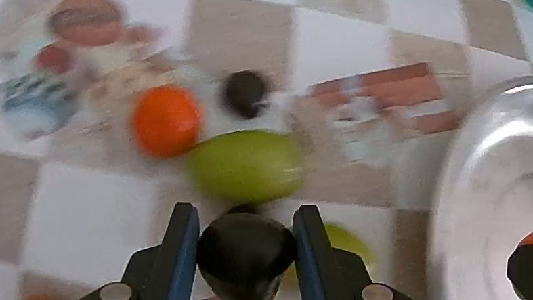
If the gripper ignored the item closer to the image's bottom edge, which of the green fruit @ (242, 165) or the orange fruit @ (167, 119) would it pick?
The orange fruit.
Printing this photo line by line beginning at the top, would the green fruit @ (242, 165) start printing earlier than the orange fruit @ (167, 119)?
No.
